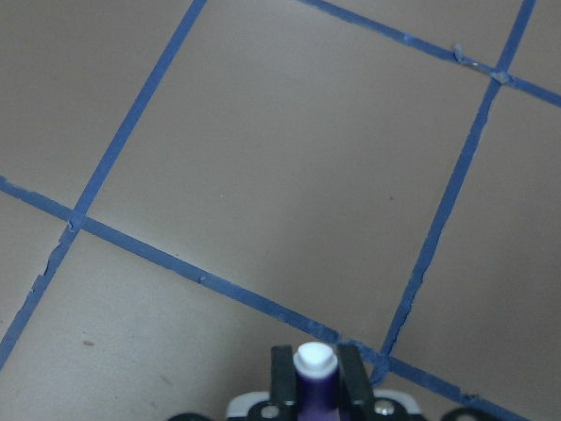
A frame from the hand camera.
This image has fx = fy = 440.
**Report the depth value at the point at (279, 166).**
about 330mm

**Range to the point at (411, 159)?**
about 331mm

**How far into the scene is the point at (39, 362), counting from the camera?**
about 300mm

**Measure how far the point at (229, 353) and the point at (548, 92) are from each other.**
about 314mm

